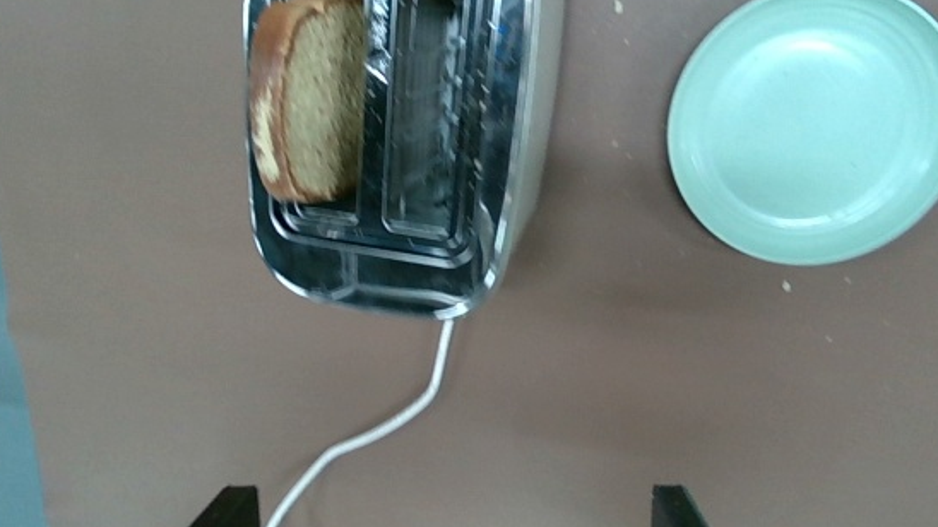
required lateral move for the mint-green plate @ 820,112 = right
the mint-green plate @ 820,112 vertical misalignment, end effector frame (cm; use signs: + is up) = 13
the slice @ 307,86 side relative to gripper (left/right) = left
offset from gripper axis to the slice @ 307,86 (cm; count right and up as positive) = (-9, 13)
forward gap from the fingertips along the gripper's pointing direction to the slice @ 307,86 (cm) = 17
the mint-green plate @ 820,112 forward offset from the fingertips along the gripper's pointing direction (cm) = 32
